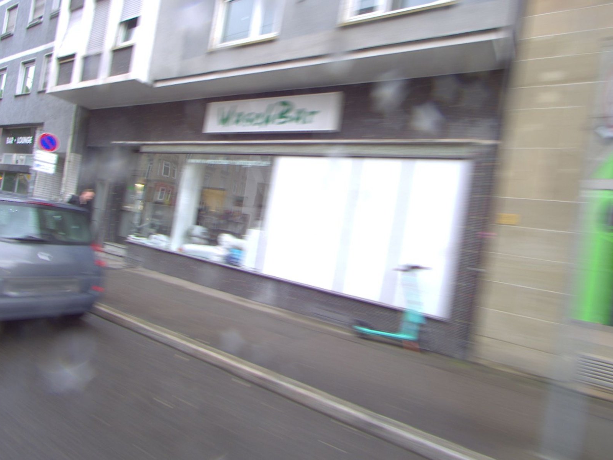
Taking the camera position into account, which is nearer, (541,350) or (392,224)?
(541,350)

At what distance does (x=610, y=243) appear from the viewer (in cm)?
471

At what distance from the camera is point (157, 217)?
40.9 feet

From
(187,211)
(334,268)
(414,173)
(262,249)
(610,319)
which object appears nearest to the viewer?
(610,319)

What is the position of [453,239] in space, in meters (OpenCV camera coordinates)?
(2.21, 0.13, 5.78)

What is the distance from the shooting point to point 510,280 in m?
5.32

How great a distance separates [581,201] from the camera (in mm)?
5007

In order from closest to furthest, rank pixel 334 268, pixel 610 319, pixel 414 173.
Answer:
pixel 610 319 → pixel 414 173 → pixel 334 268

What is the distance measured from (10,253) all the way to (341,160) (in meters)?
5.03

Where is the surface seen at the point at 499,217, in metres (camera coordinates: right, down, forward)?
(2.75, -0.17, 5.51)

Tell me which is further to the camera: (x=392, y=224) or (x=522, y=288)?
(x=392, y=224)

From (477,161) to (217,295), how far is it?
5330mm

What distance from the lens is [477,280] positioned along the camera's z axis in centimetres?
565

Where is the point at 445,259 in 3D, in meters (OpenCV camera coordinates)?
(2.11, 0.43, 5.82)

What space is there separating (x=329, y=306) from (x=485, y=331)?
248 cm

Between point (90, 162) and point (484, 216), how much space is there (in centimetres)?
1203

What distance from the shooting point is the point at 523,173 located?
212 inches

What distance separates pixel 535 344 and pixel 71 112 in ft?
46.6

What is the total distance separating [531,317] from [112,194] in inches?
427

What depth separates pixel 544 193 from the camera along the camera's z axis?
17.2 ft

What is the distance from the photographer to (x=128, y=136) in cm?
1101

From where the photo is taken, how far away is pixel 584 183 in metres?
5.01
